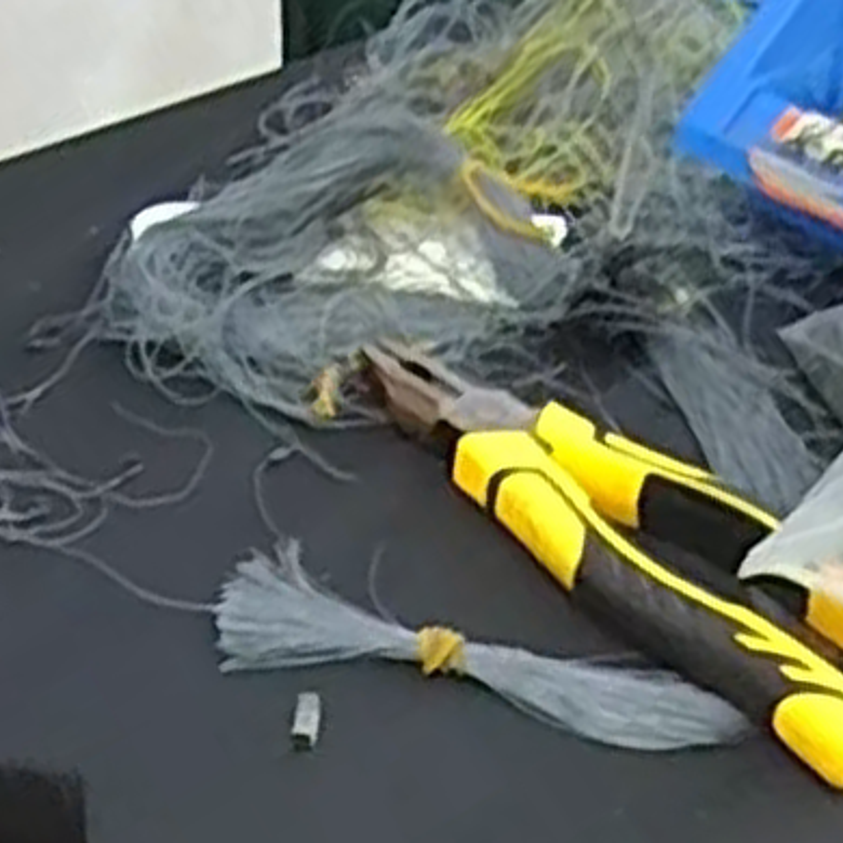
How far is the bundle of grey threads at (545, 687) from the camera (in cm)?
34.8
